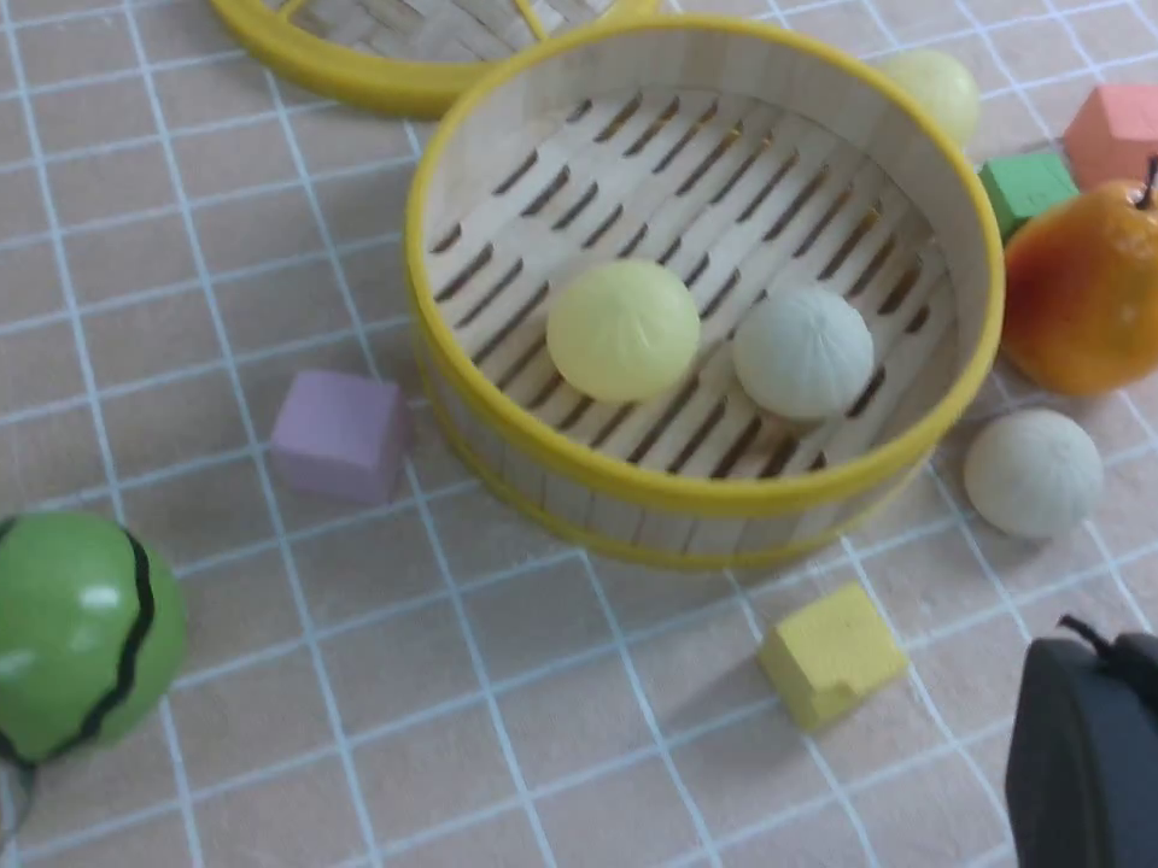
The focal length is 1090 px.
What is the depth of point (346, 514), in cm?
39.0
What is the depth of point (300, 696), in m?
0.357
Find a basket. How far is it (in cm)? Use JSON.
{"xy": [683, 140], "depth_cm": 46.6}
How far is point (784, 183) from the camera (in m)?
0.460
